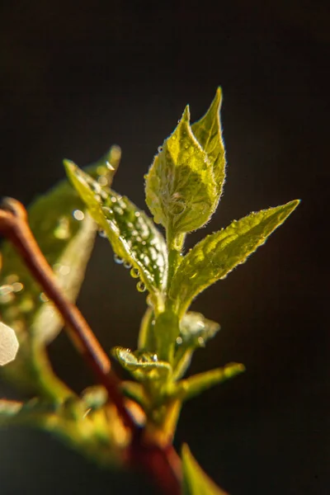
Query: Tell me how far into the scene the small green leaflet located at [125, 228] sits, measured from the camera.
Result: 108mm.
Query: How far is the surface at [176, 299] from the small green leaflet located at [125, 228]?
Result: 11mm.
Query: Which one is more distant from the lens: the surface at [67, 247] or the surface at [176, 299]?
Result: The surface at [67, 247].
Query: Measure the straight-line distance from the surface at [196, 157] to the surface at [173, 379].
Result: 33mm.
Query: From where this photo was taken, how far away is the surface at [173, 379]?
Result: 116mm.
Query: The surface at [196, 157] is how far from the camera?
Result: 101mm.
